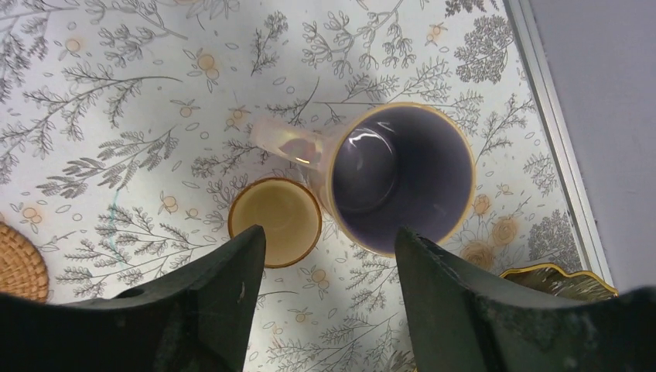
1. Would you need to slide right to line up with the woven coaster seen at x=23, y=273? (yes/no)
No.
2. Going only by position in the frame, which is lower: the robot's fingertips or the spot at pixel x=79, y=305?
The spot at pixel x=79, y=305.
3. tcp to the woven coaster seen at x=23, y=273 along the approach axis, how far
3.1 cm forward.
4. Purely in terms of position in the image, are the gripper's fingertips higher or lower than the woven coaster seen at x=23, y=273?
Higher.
